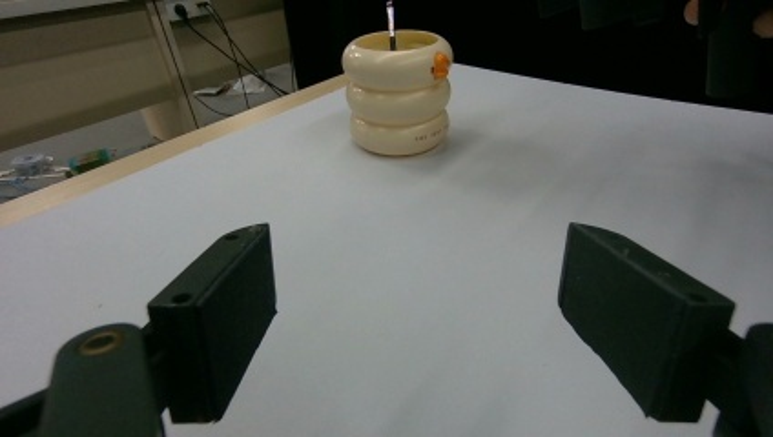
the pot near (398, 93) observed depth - 14 in
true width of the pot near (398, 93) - 4 in
